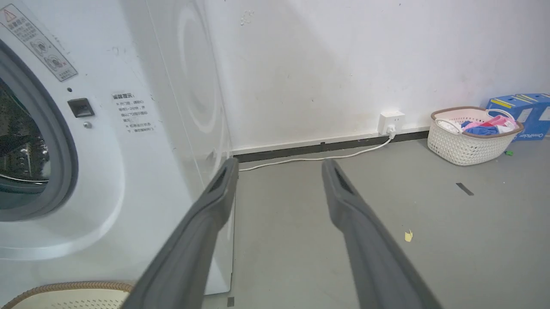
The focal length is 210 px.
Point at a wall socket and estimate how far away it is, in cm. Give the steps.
Position in the image: (390, 120)
Endpoints: (378, 123), (404, 121)
Span in the image = sqrt((404 - 378)^2 + (123 - 121)^2) = 26 px
Physical span ≈ 10.9 cm
Distance = focal length * physical span / span in the image = 210 * 10.9 / 26 = 88.0 cm
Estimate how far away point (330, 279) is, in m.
0.507
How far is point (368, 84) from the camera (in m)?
0.811
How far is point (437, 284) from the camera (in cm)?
47.5
